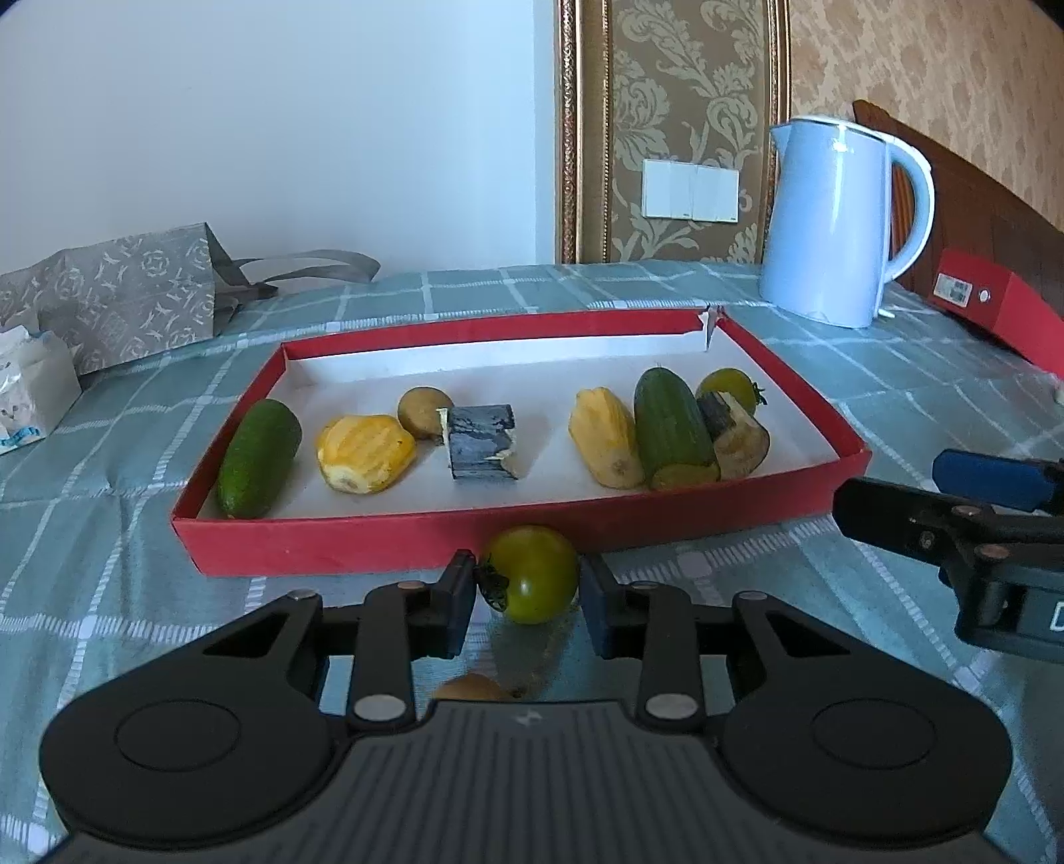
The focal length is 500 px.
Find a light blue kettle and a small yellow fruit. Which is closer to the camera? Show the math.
Light blue kettle: pixel (825, 268), depth ~ 44.4 cm
Small yellow fruit: pixel (364, 454), depth ~ 21.8 cm
Depths: 21.8 < 44.4
Closer to the camera: small yellow fruit
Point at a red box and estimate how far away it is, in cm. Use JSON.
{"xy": [378, 541], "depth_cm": 17.6}
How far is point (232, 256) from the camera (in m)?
0.62
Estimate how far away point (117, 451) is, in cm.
25.7
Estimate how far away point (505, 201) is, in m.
0.70
